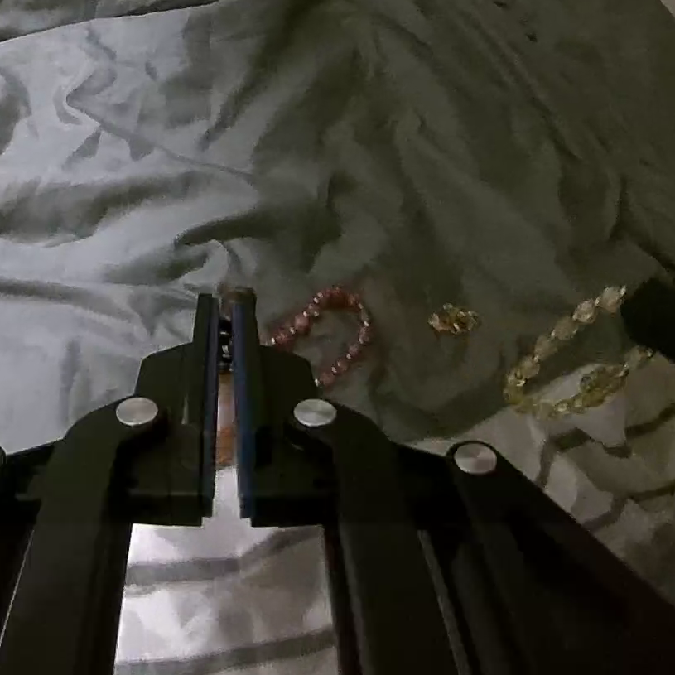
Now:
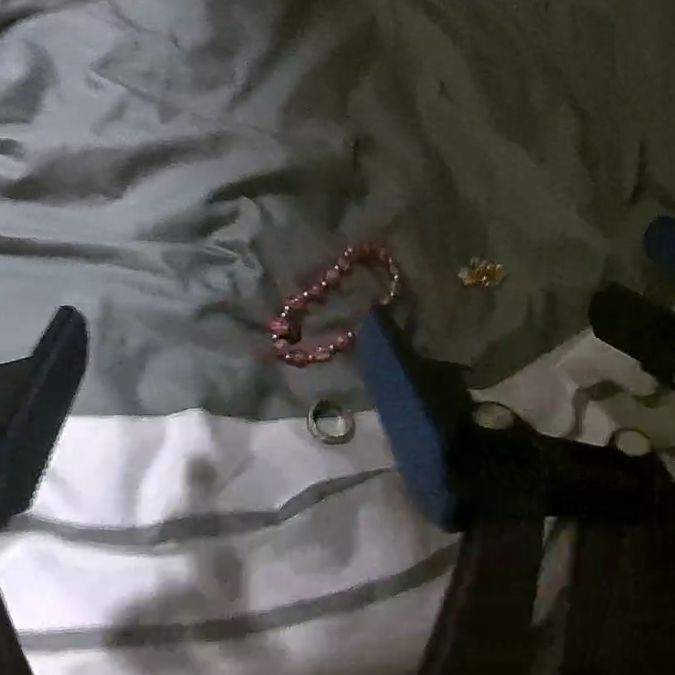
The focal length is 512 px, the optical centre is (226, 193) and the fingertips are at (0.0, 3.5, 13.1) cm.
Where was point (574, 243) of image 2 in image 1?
[549, 289]
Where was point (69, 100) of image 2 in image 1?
[41, 132]
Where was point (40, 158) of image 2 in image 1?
[9, 192]
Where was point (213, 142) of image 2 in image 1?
[183, 183]
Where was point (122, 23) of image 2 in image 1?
[98, 50]
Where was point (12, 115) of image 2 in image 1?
out of view
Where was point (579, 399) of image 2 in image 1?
[547, 450]
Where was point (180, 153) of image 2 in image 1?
[150, 193]
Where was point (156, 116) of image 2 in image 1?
[127, 152]
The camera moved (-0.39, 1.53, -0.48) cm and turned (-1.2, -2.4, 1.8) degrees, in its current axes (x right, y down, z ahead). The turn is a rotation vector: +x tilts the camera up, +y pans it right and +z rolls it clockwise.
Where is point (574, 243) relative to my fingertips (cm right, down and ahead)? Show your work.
Same point in image 1: (549, 289)
Lens distortion: too large to triangulate
Depth by eye ≈ 22.7 cm
Right of the camera ≈ 18.6 cm
Down from the camera ≈ 2.7 cm
From the fingertips = (right, down, depth) - fingertips = (18.6, 2.7, 22.7) - (0.0, 3.5, 13.1) = (18.6, -0.8, 9.6) cm
Between the fingers? no
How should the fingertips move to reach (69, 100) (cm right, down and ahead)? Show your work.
Same point in image 1: (41, 132)
Lens distortion: small
Corrected for the turn = (41, 132) rotated by (1.2, 2.4, -1.8) degrees = (62, 127)
Parallax in y = 127 - 100 = 27 px
Pixels from centre = 127 - 193 = -66 px
Depth = (focal length × move down - pixels from centre × move ahead) / parallax = (512 × 1.53 - (-66) × (-0.48)) / 27 = (783.36 - 31.68) / 27 = 751.68 / 27 = 27.8 cm
Right of the camera ≈ -8.9 cm
Down from the camera ≈ -5.3 cm
From the fingertips = (right, down, depth) - fingertips = (-8.9, -5.3, 27.8) - (0.0, 3.5, 13.1) = (-8.9, -8.8, 14.7) cm
Between the fingers? no
